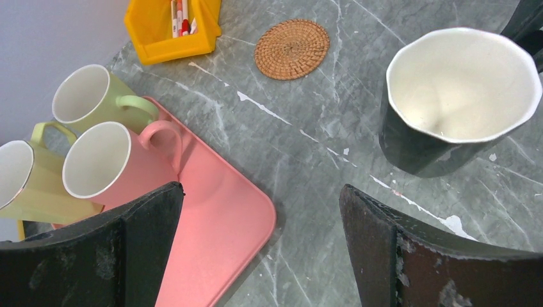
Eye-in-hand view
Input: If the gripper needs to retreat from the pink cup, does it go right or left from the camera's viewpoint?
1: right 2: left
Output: 1: right
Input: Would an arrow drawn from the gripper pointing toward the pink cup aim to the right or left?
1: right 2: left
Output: 2: left
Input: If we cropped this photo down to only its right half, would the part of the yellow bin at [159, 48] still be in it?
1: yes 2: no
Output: 2: no
